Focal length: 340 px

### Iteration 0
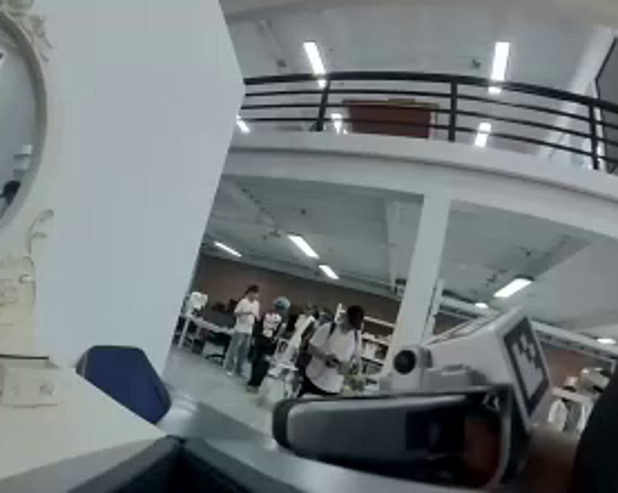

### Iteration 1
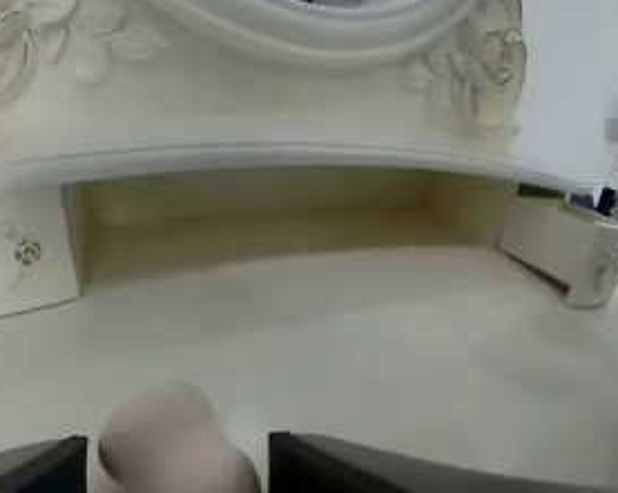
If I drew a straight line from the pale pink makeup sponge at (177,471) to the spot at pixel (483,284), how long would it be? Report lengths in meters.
0.30 metres
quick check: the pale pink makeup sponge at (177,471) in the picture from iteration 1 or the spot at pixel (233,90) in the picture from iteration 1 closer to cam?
the pale pink makeup sponge at (177,471) in the picture from iteration 1
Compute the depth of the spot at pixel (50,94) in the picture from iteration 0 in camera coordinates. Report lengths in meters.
0.58 metres
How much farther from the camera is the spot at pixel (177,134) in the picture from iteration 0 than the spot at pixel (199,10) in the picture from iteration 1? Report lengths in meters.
0.91 metres
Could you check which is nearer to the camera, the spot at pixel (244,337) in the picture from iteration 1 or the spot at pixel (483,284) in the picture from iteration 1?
the spot at pixel (244,337) in the picture from iteration 1
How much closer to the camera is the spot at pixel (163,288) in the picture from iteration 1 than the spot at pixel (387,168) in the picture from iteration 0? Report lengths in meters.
2.92 metres
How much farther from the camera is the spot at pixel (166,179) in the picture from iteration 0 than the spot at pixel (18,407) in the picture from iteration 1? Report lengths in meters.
1.00 metres
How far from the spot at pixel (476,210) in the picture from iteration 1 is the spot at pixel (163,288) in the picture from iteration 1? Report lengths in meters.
0.34 metres
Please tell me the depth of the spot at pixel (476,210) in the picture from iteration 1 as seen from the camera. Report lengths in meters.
0.39 metres
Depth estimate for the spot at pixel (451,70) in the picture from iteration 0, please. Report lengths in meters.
4.42 metres
